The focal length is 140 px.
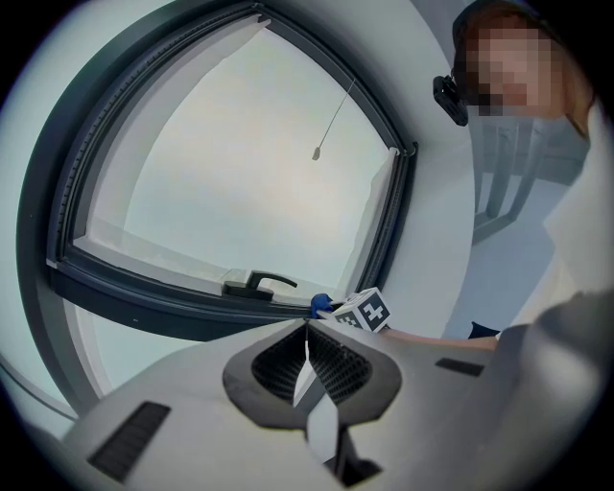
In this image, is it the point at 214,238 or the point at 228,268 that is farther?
the point at 228,268

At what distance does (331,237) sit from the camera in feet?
1.481

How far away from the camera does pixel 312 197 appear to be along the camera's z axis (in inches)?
15.04

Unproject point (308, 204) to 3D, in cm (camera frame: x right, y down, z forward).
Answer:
(0.7, -11.6, 38.1)

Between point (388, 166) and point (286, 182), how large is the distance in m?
0.499

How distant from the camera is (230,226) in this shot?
285mm

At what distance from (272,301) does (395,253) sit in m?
0.477

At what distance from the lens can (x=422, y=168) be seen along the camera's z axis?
1.643 ft

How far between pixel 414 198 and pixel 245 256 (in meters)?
0.661

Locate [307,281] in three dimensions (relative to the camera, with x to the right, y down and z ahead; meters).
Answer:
(0.004, 0.103, 0.434)

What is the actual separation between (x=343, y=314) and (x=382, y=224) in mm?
421

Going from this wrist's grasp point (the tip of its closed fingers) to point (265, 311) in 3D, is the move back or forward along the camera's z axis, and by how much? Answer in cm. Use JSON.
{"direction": "forward", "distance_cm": 19.2}

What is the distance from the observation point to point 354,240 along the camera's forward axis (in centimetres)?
52.2

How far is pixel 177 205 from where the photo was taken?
0.218 metres

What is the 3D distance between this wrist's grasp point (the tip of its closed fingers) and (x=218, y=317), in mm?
218

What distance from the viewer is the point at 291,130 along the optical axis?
30.6 cm

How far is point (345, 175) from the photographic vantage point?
1.430 feet

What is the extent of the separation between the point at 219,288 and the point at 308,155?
0.388 meters

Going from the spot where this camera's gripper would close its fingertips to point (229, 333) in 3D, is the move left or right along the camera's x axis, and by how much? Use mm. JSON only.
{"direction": "left", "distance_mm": 166}

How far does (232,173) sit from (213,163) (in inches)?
1.73

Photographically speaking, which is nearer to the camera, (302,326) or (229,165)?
(302,326)

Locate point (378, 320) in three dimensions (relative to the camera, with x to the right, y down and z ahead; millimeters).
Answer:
(126, 127, 221)

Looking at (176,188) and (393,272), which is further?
(393,272)

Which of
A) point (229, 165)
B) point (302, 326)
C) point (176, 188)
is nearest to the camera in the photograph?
point (302, 326)

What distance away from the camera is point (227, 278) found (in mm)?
300

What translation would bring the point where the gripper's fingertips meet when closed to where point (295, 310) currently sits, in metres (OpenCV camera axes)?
(-0.034, 0.107, 0.243)

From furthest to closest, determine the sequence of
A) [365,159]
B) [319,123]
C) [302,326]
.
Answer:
[365,159] > [319,123] > [302,326]
